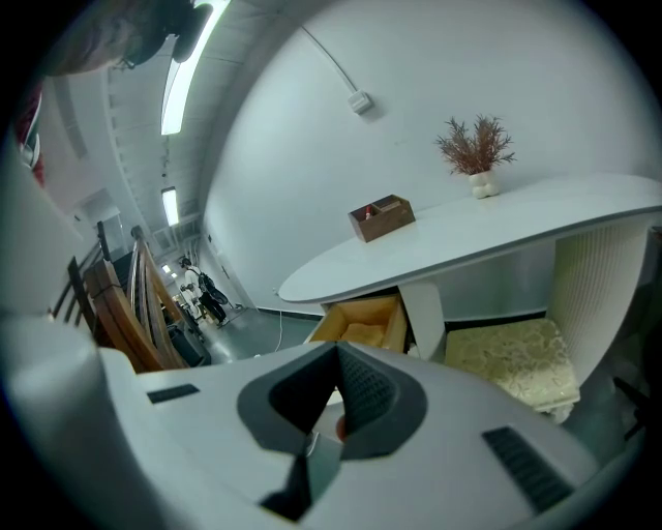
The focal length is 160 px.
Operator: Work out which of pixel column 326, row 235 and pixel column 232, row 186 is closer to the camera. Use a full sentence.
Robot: Of pixel column 326, row 235 and pixel column 232, row 186, the lower depth value goes to pixel column 326, row 235.
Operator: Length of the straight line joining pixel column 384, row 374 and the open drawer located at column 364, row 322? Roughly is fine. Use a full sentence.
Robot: The Euclidean distance from pixel column 384, row 374 to the open drawer located at column 364, row 322 measures 440 millimeters.
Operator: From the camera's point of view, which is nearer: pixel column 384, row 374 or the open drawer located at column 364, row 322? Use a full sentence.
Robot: Between the open drawer located at column 364, row 322 and pixel column 384, row 374, the nearer to the camera turns out to be pixel column 384, row 374.
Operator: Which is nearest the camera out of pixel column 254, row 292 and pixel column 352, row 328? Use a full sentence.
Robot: In the comparison between pixel column 254, row 292 and pixel column 352, row 328, the closer to the camera is pixel column 352, row 328.
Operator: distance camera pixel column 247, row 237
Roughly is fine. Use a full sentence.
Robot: Seen from the camera, pixel column 247, row 237 lies at a depth of 1755 millimeters.
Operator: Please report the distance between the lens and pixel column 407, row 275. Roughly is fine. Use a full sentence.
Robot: Seen from the camera, pixel column 407, row 275 lies at a depth of 218 millimeters.
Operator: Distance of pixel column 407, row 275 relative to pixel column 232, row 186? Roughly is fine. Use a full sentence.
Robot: The straight-line distance between pixel column 232, row 186 and pixel column 407, row 275 is 2028 millimeters.
